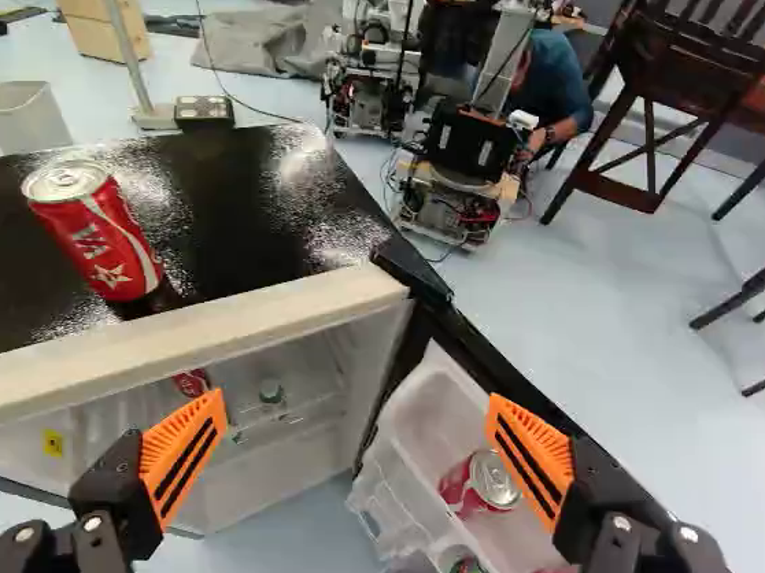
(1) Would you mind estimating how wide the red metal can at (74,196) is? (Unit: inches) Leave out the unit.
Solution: 2.3
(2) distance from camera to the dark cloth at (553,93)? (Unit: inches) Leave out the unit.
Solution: 59.5
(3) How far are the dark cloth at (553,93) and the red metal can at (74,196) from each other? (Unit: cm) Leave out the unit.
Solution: 196.8
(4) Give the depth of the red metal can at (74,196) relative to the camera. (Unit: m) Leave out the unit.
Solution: 0.236
